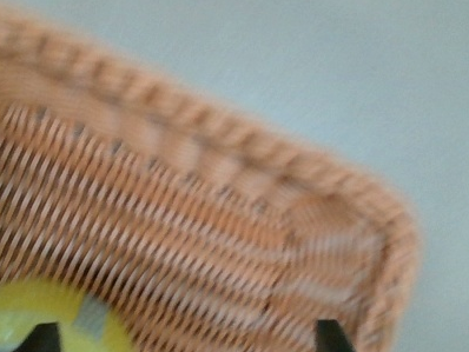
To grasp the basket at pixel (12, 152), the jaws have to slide left.
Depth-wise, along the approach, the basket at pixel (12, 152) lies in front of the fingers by 0.076m.
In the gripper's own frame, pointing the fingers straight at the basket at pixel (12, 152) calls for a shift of 0.094m to the left and 0.059m up.
